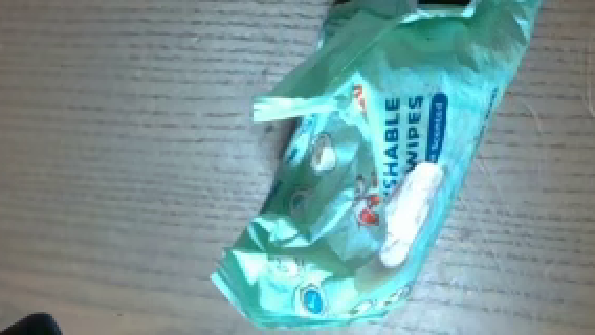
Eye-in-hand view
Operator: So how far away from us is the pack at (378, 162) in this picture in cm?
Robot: 16.0
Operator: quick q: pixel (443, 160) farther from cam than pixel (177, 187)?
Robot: no
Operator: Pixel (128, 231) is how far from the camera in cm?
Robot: 25.3
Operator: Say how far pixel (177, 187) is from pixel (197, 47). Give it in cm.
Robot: 5.3
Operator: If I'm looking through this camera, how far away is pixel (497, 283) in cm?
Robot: 23.3
